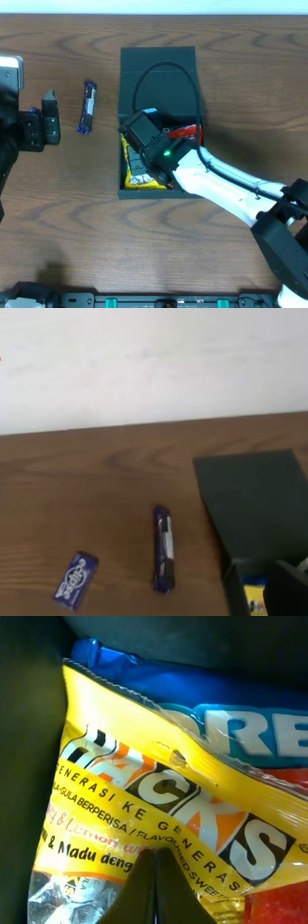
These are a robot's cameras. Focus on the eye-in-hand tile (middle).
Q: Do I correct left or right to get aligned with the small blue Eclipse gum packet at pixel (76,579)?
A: Left
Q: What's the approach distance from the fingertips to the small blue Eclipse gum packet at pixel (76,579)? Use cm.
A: Approximately 25.4 centimetres
